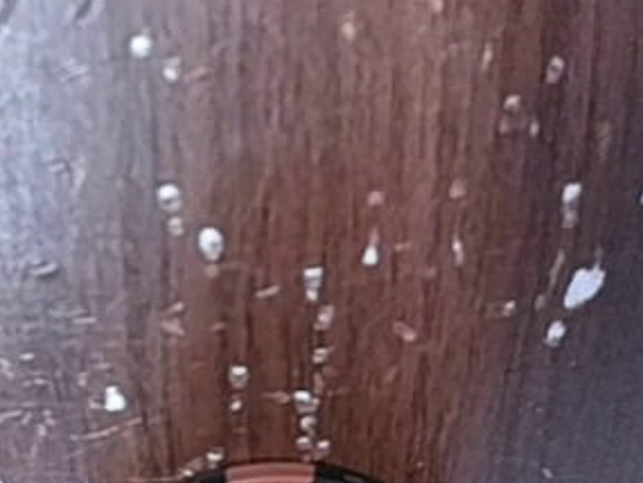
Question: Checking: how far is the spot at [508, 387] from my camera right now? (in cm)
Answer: 8.7 centimetres

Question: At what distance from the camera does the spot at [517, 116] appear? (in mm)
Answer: 73 millimetres

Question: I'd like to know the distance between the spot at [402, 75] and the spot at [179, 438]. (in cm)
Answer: 4.9 centimetres

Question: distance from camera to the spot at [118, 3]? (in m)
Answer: 0.067 metres

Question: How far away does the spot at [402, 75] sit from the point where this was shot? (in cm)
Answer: 7.1 centimetres

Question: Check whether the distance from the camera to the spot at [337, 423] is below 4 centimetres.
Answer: No

